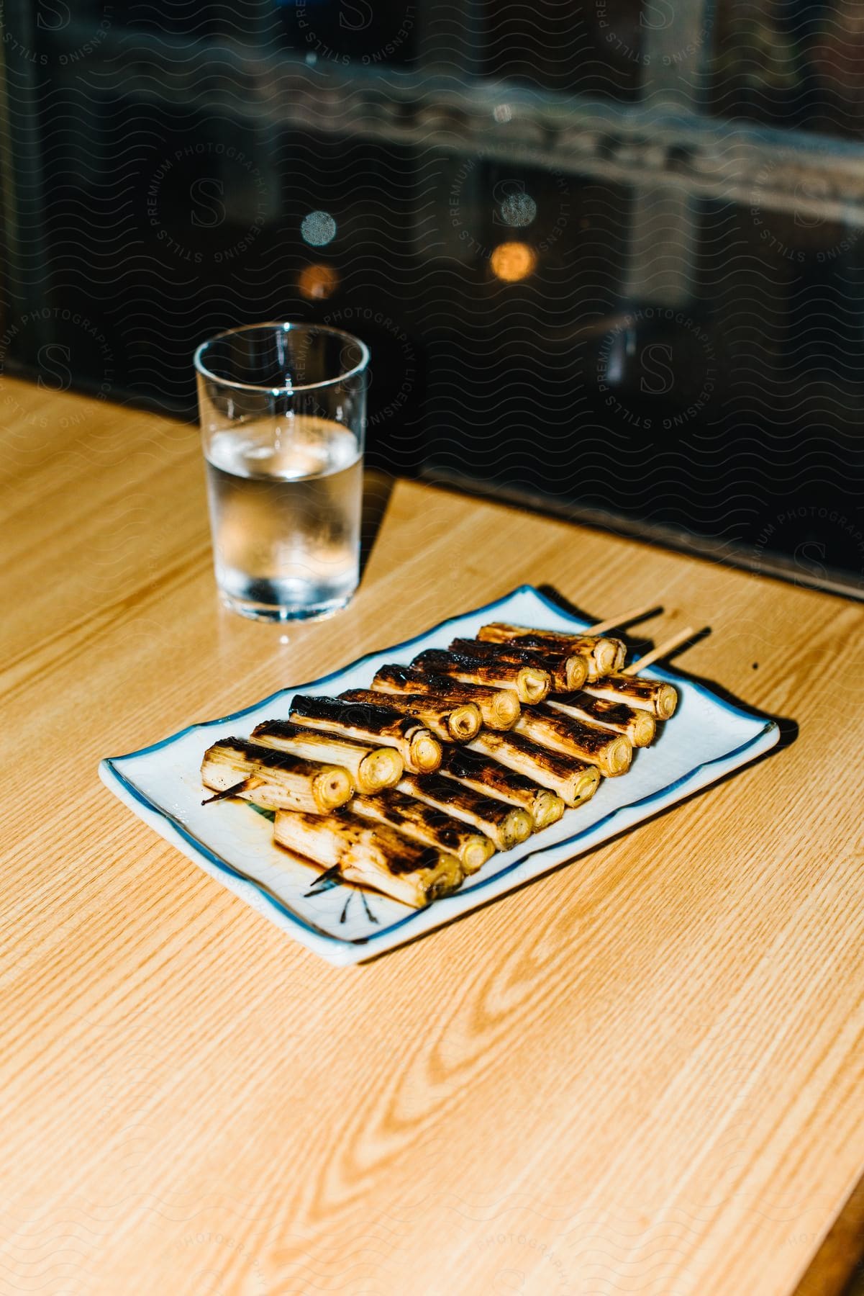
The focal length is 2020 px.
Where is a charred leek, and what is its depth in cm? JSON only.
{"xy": [370, 855], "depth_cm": 61.1}
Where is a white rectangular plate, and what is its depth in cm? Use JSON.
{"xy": [380, 916], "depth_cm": 60.4}
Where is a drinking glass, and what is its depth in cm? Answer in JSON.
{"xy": [283, 466], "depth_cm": 76.8}
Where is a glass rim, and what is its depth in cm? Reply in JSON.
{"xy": [286, 330], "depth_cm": 79.7}
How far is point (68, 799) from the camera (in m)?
0.68
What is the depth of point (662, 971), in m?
0.61
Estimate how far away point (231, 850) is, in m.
0.63
